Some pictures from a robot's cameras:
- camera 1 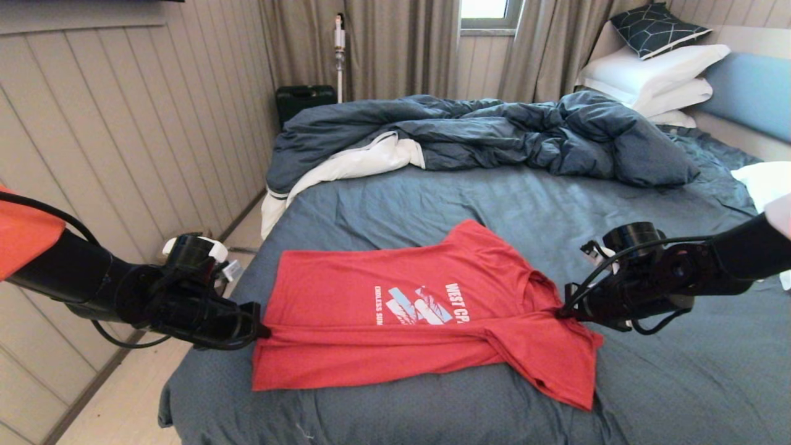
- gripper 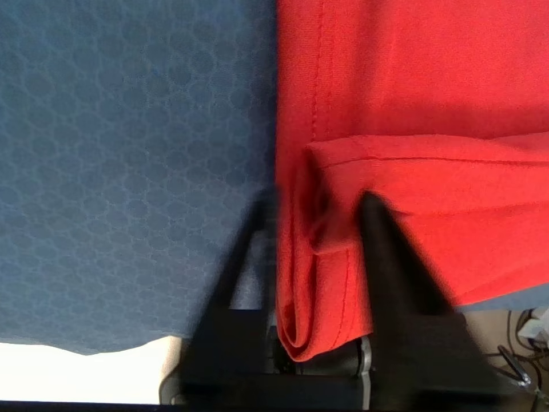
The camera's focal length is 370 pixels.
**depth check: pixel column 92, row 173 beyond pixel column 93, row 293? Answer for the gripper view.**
no

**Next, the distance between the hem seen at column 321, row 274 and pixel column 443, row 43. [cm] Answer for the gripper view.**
The real-world distance between the hem seen at column 321, row 274 and pixel column 443, row 43 is approximately 9.2 centimeters.

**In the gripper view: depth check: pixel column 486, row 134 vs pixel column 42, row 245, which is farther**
Measured from the camera, the farther of pixel column 486, row 134 and pixel column 42, row 245 is pixel column 486, row 134.

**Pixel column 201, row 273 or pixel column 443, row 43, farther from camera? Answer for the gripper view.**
Comparing pixel column 201, row 273 with pixel column 443, row 43, the object at greater depth is pixel column 201, row 273.

